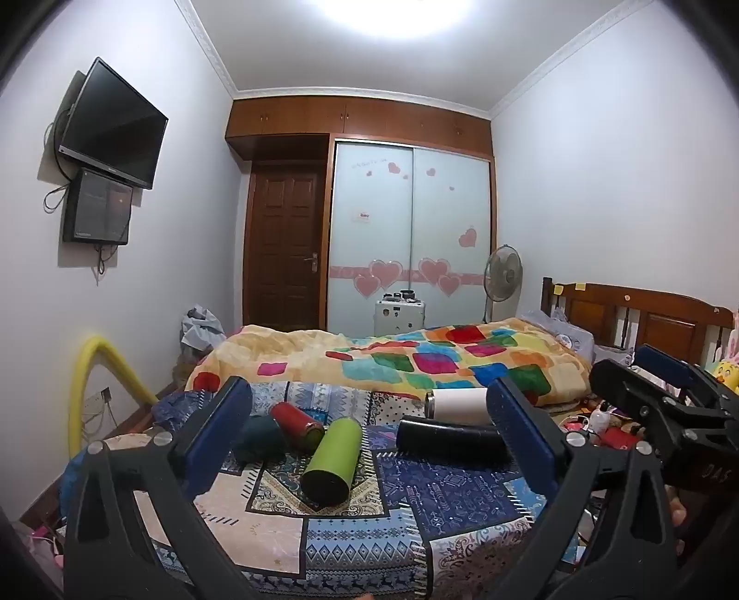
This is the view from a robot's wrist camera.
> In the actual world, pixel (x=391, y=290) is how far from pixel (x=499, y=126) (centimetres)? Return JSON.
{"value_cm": 191.7}
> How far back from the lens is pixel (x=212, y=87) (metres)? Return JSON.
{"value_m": 1.539}
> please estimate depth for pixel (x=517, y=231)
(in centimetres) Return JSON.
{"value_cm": 207.8}
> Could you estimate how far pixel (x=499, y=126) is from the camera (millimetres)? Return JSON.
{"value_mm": 2152}
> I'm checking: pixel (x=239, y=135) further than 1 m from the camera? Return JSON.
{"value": true}
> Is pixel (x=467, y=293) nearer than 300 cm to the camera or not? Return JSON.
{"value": true}
